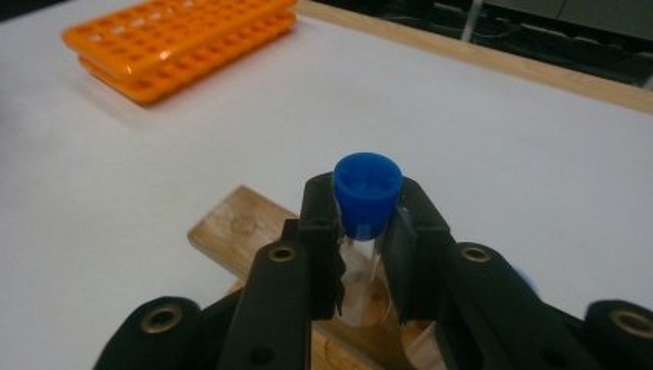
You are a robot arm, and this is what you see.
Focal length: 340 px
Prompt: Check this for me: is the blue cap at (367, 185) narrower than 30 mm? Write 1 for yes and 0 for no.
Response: 1

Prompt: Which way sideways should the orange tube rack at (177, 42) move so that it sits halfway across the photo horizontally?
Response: right

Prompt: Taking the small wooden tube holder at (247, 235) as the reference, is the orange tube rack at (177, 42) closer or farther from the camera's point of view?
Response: farther

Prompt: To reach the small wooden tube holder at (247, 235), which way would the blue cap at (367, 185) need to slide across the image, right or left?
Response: left

